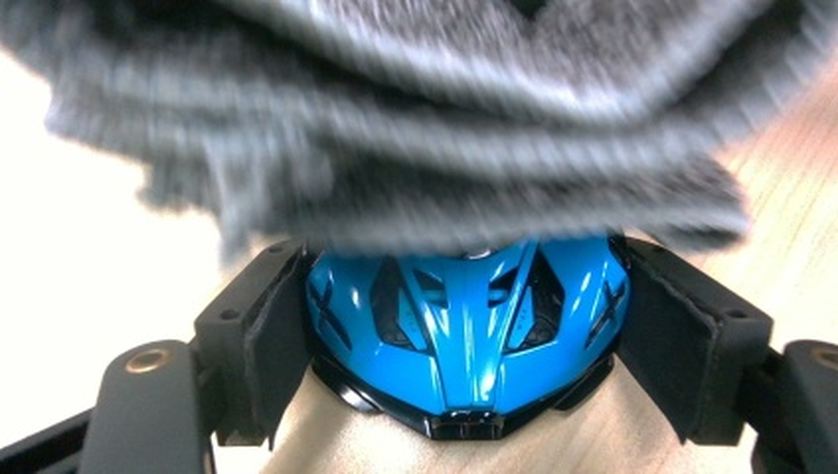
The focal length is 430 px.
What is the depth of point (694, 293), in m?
0.068
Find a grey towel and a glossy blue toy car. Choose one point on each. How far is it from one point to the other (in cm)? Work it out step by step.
Grey towel: at (374, 125), depth ~ 5.1 cm
Glossy blue toy car: at (467, 340), depth ~ 7.7 cm
Difference across the image ~ 3.5 cm
Depth difference = 7.7 - 5.1 = 2.6 cm
Total distance = sqrt(difference across the image**2 + depth difference**2) = sqrt(3.5**2 + 2.6**2) = 4.4 cm
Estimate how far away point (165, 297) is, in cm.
11.0
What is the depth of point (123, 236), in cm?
11.8
